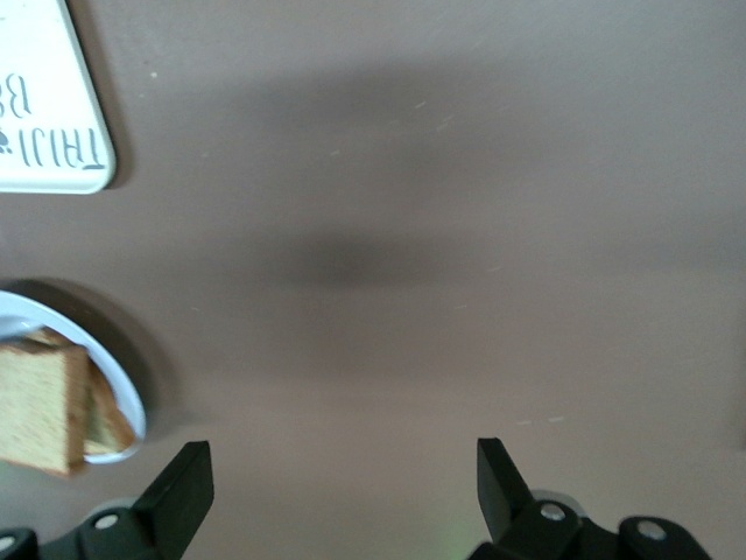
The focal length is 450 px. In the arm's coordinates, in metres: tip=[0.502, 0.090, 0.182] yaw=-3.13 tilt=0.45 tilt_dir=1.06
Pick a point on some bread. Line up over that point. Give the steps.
Bread: at (44, 379)
Spot straight below the gripper: (419, 242)
Gap right in the picture ~ -0.327 m
Gap up in the picture ~ -0.139 m
Picture right, in the arm's axes = (cos(yaw), sin(yaw)) = (cos(-3.13), sin(-3.13)) = (-1.000, -0.012)
Picture up, in the arm's axes = (-sin(yaw), cos(yaw)) = (0.012, -1.000)
Move = gap right * picture right + gap up * picture up = -0.327 * (-1.000, -0.012) + (-0.139) * (0.012, -1.000) = (0.325, 0.143) m
Goal = tip + move = (0.502, 0.090) + (0.325, 0.143) = (0.827, 0.233) m
Length of the move = sqrt(0.325**2 + 0.143**2) = 0.355 m
Lined up to begin with (within 0.02 m)? 0.355 >= 0.02, so no
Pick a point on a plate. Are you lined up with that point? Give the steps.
Plate: at (25, 315)
Spot straight below the gripper: (419, 242)
Gap right in the picture ~ -0.355 m
Gap up in the picture ~ -0.091 m
Picture right, in the arm's axes = (cos(yaw), sin(yaw)) = (cos(-3.13), sin(-3.13)) = (-1.000, -0.012)
Picture up, in the arm's axes = (-sin(yaw), cos(yaw)) = (0.012, -1.000)
Move = gap right * picture right + gap up * picture up = -0.355 * (-1.000, -0.012) + (-0.091) * (0.012, -1.000) = (0.354, 0.095) m
Goal = tip + move = (0.502, 0.090) + (0.354, 0.095) = (0.856, 0.185) m
Length of the move = sqrt(0.354**2 + 0.095**2) = 0.367 m
Lined up (within 0.02 m)? 0.367 >= 0.02, so no
